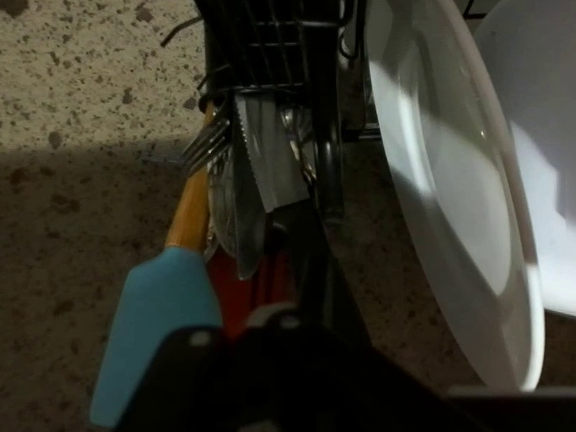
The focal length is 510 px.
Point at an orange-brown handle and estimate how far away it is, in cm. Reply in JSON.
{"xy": [192, 212], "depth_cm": 30.9}
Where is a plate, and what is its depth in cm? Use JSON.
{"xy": [470, 198], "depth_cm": 26.0}
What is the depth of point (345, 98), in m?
0.414
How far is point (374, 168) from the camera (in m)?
0.411
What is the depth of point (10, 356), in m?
0.382
